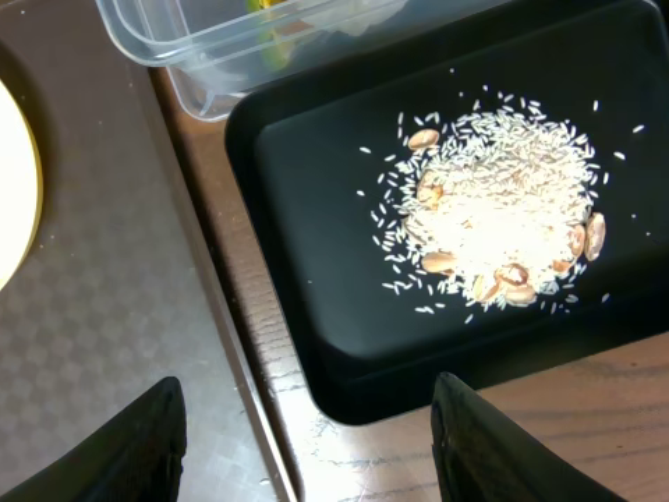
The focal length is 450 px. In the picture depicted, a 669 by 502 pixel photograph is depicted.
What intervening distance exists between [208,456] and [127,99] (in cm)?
23.0

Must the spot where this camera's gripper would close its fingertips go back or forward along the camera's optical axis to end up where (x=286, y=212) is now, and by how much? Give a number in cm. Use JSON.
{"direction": "forward", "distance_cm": 18.0}

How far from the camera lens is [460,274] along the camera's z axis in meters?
0.280

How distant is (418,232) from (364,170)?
0.049 m

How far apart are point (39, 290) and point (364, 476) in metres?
0.239

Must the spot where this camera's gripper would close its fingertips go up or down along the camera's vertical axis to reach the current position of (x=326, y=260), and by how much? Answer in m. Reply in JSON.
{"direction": "up", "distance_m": 0.029}

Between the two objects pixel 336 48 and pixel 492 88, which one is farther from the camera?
pixel 492 88

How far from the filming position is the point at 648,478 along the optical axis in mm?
301

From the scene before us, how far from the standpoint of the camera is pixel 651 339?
0.293 meters

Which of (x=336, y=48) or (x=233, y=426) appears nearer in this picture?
(x=336, y=48)

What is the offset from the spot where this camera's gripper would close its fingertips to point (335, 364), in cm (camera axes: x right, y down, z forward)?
(0.8, 3.7, 19.0)

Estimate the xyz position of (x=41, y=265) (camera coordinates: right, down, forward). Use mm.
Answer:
(-185, 9, 271)

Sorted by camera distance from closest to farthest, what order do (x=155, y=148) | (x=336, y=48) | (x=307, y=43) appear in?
(x=307, y=43)
(x=336, y=48)
(x=155, y=148)

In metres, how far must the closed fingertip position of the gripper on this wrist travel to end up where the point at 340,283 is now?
0.186

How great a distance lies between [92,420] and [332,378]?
0.518 feet

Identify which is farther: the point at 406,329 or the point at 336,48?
the point at 406,329

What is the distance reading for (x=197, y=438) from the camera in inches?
11.19

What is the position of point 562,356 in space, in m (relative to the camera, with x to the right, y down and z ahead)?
(0.127, 0.059, 0.263)

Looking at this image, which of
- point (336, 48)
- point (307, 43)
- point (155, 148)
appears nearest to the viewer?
point (307, 43)

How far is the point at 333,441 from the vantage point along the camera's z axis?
11.45 inches

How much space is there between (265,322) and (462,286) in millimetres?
123

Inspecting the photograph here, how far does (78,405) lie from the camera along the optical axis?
0.916 feet

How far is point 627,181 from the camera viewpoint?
280mm

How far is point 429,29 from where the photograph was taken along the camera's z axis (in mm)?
243

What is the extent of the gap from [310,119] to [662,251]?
8.91 inches

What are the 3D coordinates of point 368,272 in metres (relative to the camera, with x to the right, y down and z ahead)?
(0.020, 0.013, 0.279)

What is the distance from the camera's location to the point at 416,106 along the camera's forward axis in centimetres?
27.1
